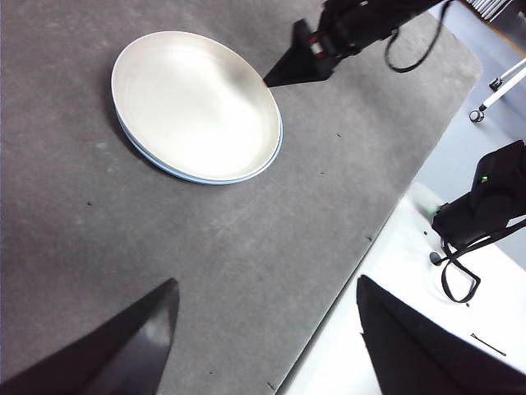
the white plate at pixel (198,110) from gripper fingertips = 382 mm
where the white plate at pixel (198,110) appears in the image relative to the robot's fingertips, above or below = above
